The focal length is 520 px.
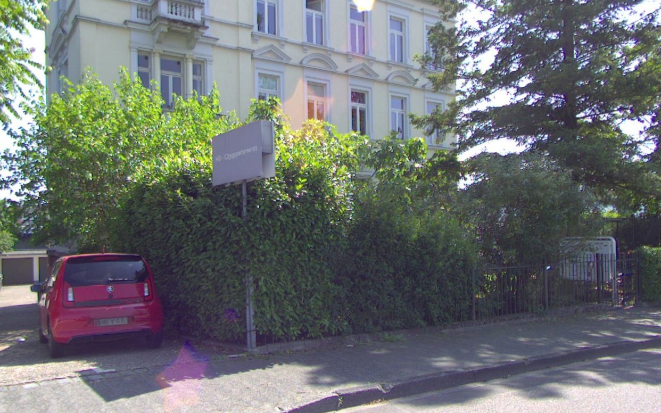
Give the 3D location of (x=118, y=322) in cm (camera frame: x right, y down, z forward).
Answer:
(-300, 158, 707)

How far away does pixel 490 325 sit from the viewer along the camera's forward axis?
940 centimetres

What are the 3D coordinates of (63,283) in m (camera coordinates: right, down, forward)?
(-3.75, 1.04, 6.94)

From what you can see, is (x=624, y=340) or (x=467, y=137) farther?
(x=467, y=137)

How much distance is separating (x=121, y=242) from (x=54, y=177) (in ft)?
8.47

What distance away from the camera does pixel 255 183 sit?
23.9 ft

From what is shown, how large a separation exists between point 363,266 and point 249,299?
2.04 m

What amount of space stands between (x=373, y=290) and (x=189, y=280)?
9.54 feet

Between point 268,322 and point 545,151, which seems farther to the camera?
point 545,151

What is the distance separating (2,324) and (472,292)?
37.3 ft

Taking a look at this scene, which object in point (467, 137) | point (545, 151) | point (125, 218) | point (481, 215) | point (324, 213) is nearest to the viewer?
point (324, 213)

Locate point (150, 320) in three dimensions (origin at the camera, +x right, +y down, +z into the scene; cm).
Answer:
(-265, 161, 738)

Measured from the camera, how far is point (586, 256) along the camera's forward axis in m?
12.3

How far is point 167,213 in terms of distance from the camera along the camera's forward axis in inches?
337

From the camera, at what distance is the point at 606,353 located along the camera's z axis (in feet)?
25.7

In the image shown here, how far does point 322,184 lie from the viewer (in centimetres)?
775

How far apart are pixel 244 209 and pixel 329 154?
187cm

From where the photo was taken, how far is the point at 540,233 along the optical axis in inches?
441

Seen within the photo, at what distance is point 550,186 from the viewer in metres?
11.0

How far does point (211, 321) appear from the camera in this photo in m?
7.66

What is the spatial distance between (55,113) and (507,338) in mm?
11468

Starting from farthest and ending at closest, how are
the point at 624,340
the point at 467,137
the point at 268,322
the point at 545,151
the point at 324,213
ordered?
the point at 467,137 → the point at 545,151 → the point at 624,340 → the point at 324,213 → the point at 268,322

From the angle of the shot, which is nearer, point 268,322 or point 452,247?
point 268,322
